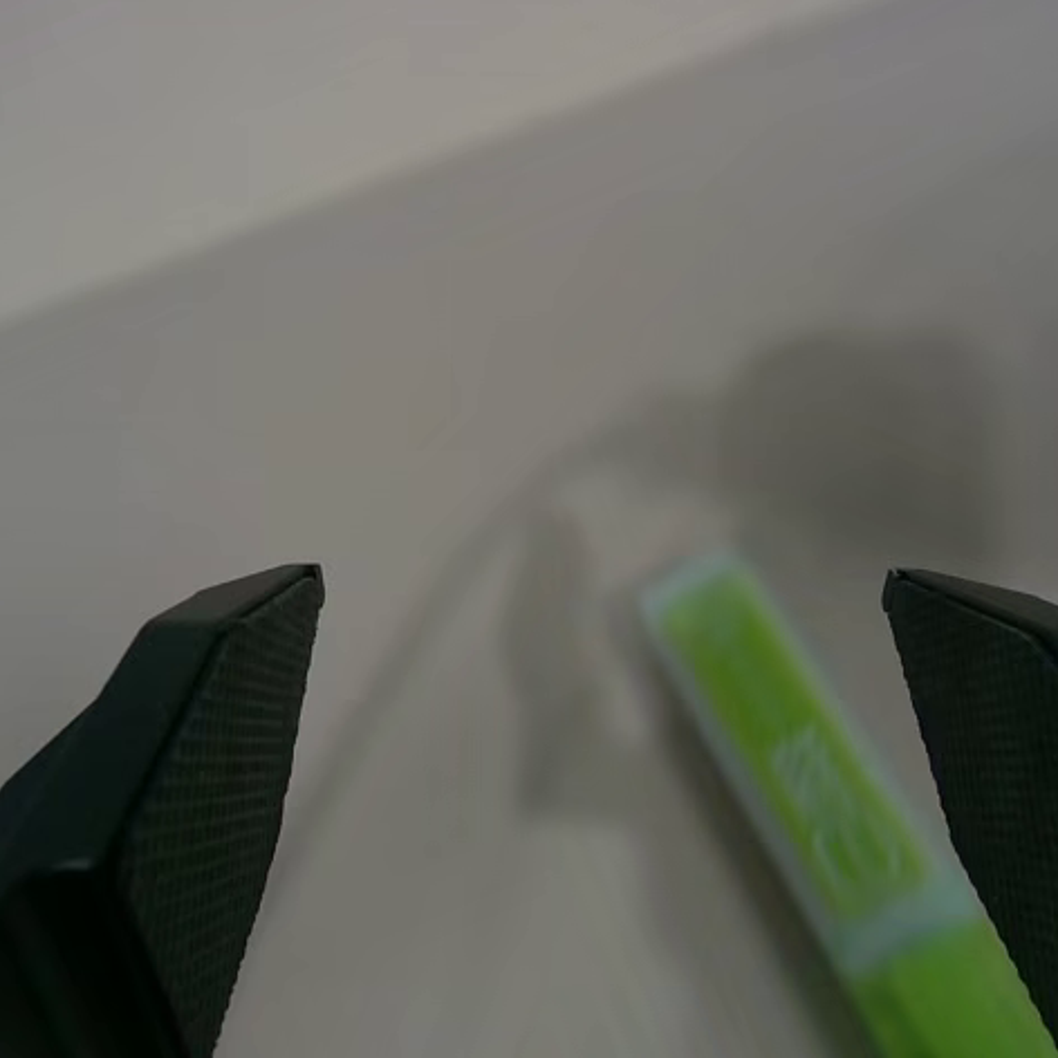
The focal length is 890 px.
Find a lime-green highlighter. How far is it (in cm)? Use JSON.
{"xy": [897, 917], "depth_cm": 15.7}
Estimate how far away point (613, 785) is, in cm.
18.7
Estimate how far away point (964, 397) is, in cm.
21.2
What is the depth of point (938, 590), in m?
0.09
